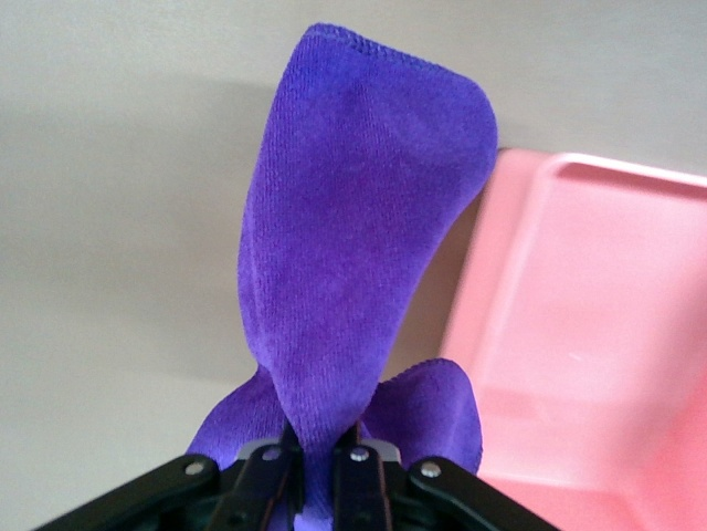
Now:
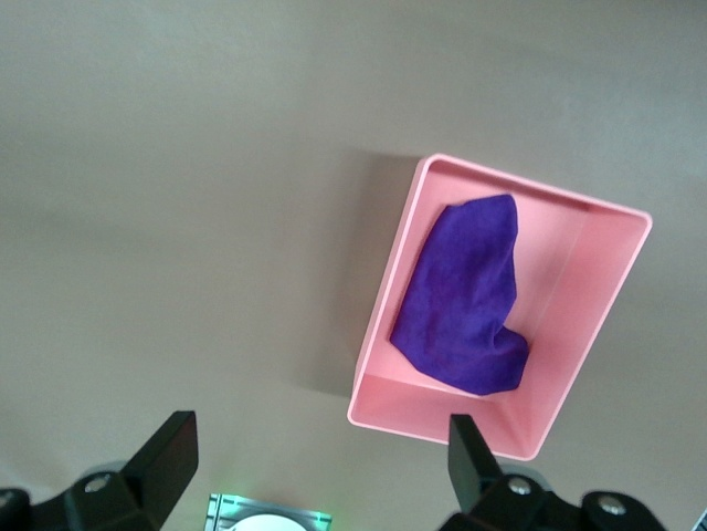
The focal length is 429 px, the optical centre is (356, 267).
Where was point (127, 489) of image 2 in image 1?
on the gripper
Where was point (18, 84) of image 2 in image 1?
out of view
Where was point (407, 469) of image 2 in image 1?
out of view
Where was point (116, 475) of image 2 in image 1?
on the gripper
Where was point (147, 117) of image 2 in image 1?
[39, 125]
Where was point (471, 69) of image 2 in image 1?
out of view
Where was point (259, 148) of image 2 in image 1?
[228, 159]
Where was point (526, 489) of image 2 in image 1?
on the gripper
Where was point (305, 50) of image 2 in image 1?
out of view
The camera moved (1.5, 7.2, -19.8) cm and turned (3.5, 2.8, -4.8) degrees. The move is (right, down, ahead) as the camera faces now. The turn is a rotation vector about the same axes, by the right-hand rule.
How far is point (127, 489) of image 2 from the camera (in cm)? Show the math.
Same point in image 1: it moves with the camera, so can't triangulate
Estimated depth ≈ 10.8 cm
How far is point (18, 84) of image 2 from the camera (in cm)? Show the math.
Same point in image 1: out of view, so can't triangulate
Estimated depth ≈ 47.1 cm
